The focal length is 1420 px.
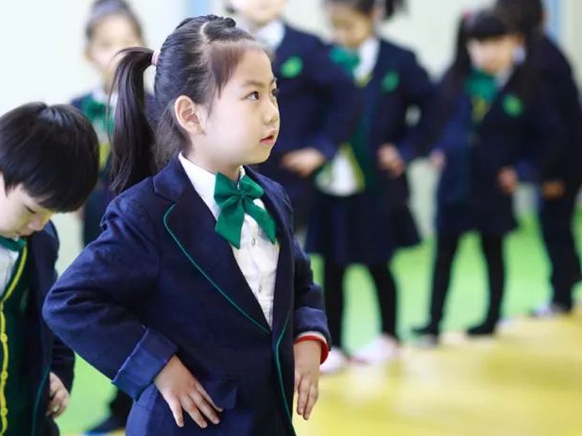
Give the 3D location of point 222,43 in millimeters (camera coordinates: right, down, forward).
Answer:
(-118, -301, 2449)

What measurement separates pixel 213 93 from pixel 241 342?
0.43 metres

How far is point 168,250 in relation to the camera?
7.81 feet

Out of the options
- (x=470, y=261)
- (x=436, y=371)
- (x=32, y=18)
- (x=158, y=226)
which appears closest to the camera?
(x=158, y=226)

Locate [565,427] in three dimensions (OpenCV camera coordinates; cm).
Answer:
(87, 66, 452)

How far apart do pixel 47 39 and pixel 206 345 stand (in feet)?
14.5

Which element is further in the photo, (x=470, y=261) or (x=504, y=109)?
(x=470, y=261)

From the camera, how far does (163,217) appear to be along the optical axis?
238 centimetres

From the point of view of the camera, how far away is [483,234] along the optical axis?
589 centimetres

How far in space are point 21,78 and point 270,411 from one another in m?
4.30

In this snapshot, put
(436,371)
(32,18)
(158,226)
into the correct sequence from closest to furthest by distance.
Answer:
(158,226) → (436,371) → (32,18)

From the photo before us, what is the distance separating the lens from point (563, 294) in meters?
6.41

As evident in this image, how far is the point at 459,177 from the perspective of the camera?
5.83m

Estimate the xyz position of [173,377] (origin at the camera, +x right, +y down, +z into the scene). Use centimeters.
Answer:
(-19, 26, 232)

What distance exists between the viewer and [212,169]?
8.11ft

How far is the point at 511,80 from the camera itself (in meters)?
5.92

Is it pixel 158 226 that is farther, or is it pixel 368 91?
pixel 368 91

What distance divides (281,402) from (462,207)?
3471 mm

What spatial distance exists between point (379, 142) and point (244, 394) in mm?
3194

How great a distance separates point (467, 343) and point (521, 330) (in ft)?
1.21

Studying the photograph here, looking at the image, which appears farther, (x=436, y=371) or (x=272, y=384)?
(x=436, y=371)

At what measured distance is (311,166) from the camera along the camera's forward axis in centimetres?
507

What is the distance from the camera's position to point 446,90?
19.1 feet
